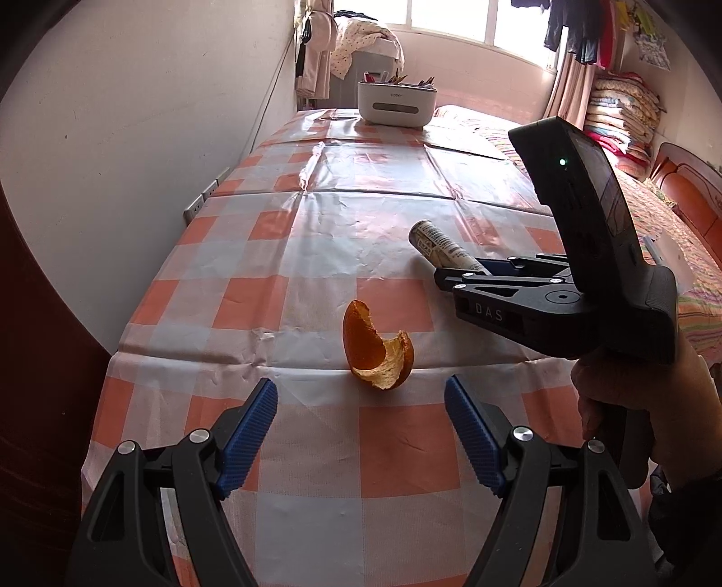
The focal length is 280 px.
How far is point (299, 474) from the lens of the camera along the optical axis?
129 millimetres

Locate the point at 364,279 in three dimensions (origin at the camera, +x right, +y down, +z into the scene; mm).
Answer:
(3, -23, 230)

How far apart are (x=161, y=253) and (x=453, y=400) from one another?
0.585 metres

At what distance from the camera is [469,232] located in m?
0.288

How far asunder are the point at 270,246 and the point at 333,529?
239 millimetres

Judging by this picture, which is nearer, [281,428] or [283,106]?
[281,428]

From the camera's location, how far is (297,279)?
0.744ft

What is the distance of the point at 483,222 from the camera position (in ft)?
0.999

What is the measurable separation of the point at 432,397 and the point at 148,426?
0.631 feet

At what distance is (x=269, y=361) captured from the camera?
0.176 m

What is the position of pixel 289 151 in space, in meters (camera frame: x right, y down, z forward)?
(-0.133, -0.290, 0.447)

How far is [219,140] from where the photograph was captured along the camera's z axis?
1.931 feet

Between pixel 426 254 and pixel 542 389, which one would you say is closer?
pixel 542 389

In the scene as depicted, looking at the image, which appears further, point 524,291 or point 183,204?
point 183,204

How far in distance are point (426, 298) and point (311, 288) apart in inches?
3.67

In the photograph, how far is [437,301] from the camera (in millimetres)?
217

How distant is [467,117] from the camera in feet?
2.985
